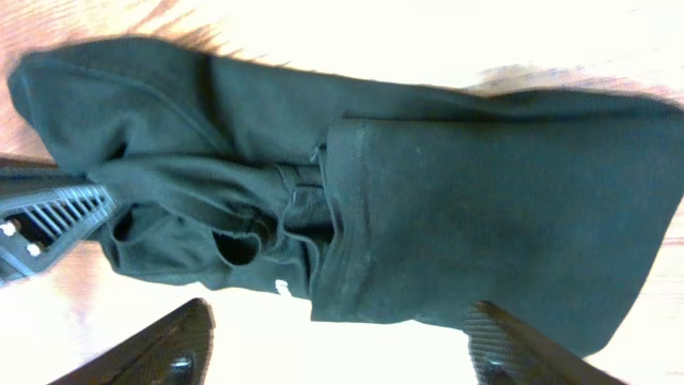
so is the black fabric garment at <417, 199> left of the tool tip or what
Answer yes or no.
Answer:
no
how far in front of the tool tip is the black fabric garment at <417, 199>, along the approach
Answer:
about 0.113 metres
